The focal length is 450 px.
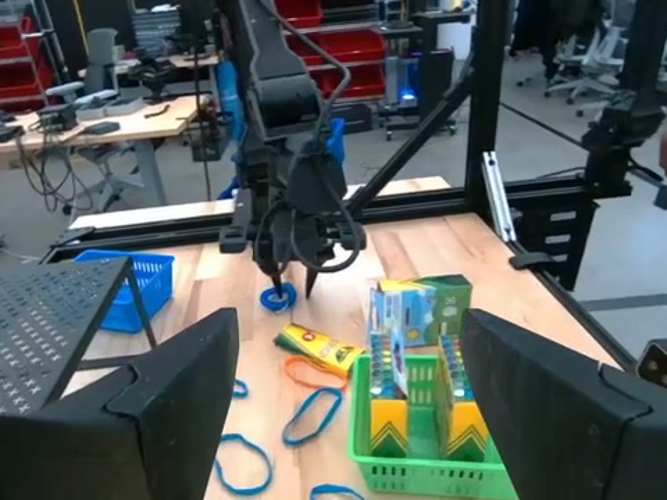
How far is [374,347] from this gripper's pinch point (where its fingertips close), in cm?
26.5

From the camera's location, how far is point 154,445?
2.44 inches

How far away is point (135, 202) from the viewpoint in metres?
2.877

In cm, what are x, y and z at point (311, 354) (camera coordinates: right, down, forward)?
(-2.4, 11.4, 48.9)

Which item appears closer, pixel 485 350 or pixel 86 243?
pixel 485 350

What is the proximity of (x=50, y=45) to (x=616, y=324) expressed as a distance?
171.41 inches

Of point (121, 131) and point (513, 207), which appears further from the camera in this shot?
point (121, 131)

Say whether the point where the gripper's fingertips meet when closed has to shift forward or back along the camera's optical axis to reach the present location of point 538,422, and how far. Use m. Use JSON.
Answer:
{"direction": "back", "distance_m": 0.032}

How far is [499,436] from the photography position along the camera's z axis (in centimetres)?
9.1

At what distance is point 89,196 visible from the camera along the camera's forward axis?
293.9 centimetres

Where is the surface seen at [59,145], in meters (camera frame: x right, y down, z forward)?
(-1.079, -0.412, 1.707)

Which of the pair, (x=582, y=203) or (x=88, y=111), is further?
(x=88, y=111)

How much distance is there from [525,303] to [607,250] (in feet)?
6.424

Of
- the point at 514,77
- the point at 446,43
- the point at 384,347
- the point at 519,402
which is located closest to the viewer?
the point at 519,402

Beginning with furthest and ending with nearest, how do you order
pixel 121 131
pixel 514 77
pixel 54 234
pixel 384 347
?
pixel 514 77, pixel 54 234, pixel 121 131, pixel 384 347

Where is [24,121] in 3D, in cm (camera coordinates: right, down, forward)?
(-142.3, -59.2, 198.8)

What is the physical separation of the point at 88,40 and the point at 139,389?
10.580 ft

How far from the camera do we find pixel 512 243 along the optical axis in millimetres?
698

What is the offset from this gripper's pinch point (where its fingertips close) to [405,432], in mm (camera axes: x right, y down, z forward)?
(48, 116, 227)

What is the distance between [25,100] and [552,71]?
481.1cm

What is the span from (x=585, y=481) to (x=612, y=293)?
217.7 cm

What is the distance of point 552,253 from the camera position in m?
0.847

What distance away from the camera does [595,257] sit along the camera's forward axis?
7.109 ft

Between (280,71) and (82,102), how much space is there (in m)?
2.003

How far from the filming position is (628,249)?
7.241ft

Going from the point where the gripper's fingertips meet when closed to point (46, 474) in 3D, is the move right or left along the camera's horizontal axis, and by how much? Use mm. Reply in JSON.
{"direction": "left", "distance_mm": 31}

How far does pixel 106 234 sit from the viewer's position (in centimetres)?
79.1
